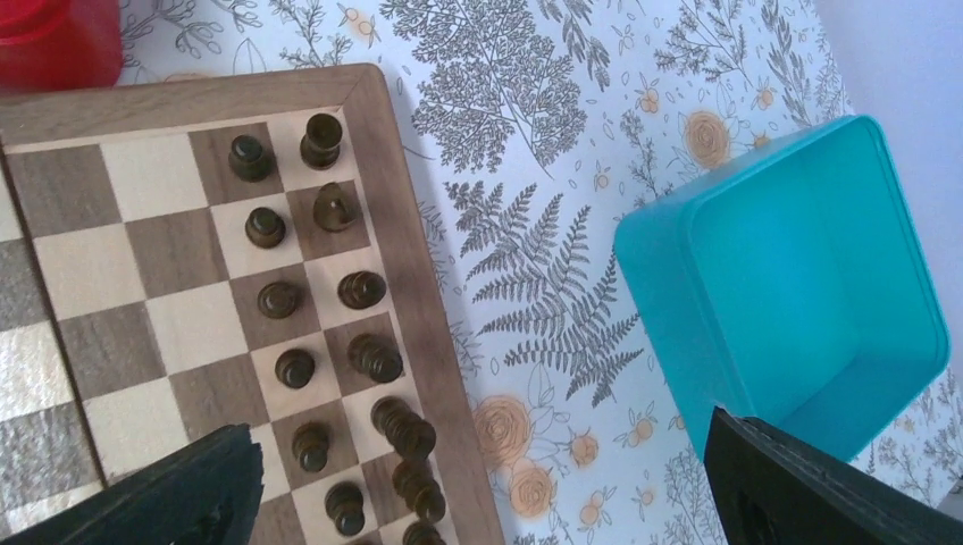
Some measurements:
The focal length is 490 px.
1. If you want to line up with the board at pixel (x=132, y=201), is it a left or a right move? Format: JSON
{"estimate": "left"}
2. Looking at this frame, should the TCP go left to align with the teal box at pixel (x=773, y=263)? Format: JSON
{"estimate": false}
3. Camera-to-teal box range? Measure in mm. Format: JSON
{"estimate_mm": 344}
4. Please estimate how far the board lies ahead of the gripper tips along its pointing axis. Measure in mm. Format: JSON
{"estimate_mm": 106}
